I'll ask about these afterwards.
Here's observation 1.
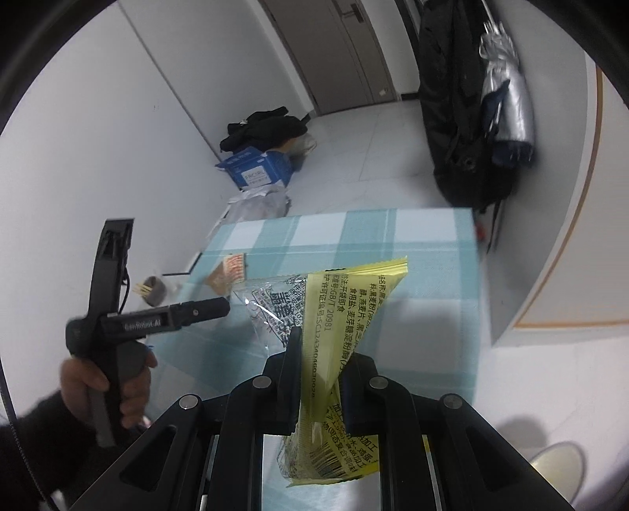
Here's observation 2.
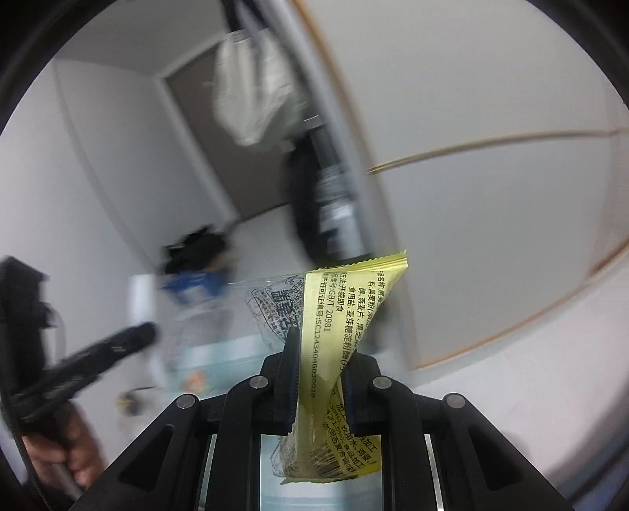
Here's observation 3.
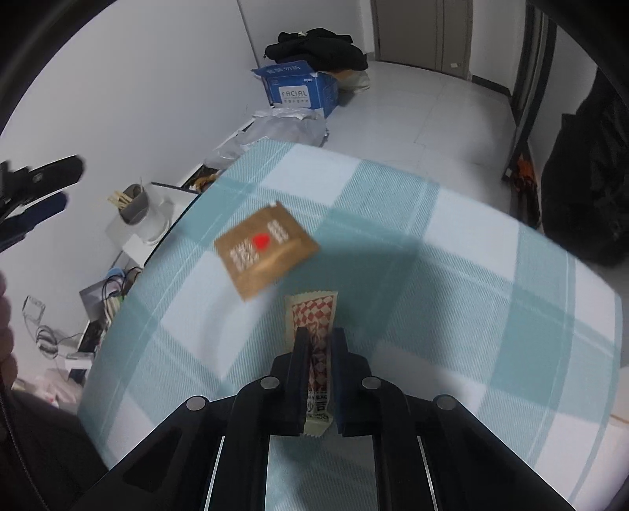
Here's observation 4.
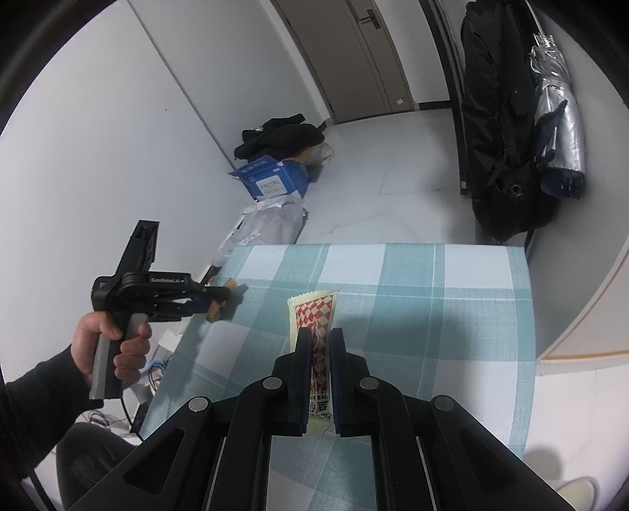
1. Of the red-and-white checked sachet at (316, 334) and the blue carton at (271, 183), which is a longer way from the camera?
the blue carton
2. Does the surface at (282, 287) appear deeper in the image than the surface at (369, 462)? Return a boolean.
true
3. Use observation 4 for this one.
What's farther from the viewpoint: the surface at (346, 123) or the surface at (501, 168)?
the surface at (346, 123)
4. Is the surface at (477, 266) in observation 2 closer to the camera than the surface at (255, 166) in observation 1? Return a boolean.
true
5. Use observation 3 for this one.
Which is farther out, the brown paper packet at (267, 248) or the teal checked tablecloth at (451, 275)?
the brown paper packet
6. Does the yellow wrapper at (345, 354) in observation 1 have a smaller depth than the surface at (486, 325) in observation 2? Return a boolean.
true
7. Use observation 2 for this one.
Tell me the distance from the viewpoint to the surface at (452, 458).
4.4 centimetres
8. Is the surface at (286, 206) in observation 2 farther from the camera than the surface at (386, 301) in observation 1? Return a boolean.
true
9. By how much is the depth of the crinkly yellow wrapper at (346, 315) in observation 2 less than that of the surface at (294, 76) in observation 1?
163.9 centimetres
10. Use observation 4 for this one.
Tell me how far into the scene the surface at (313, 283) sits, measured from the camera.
28.1 centimetres
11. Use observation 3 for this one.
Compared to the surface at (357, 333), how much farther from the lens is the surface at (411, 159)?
64.4 centimetres
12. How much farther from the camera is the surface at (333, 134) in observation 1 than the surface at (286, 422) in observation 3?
154.9 centimetres
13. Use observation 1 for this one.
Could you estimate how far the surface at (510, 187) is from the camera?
30.5 centimetres
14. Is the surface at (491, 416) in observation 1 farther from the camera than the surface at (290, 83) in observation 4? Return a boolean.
false
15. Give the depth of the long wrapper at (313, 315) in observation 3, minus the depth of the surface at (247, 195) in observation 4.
-114.3 centimetres
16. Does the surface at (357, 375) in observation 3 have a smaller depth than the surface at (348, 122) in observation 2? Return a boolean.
true
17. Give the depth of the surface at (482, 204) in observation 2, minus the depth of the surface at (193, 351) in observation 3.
17.4 centimetres
